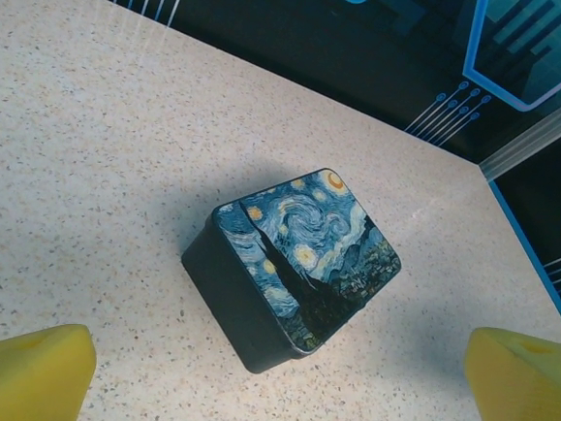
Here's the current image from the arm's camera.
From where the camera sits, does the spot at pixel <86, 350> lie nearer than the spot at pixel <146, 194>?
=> Yep
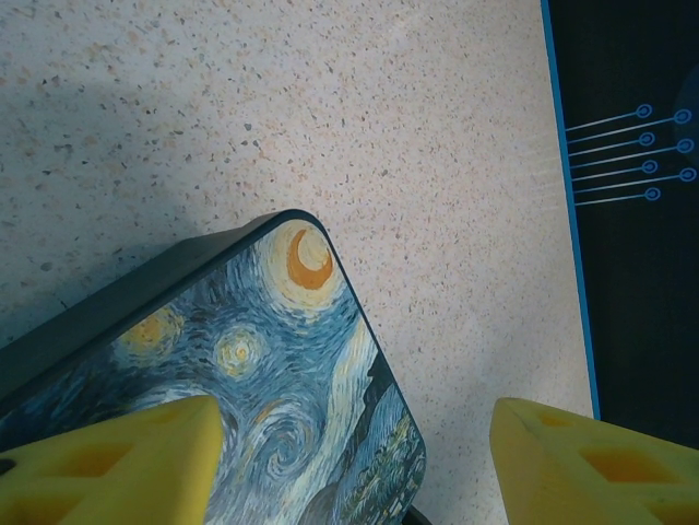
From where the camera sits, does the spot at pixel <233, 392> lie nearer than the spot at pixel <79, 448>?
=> Nope
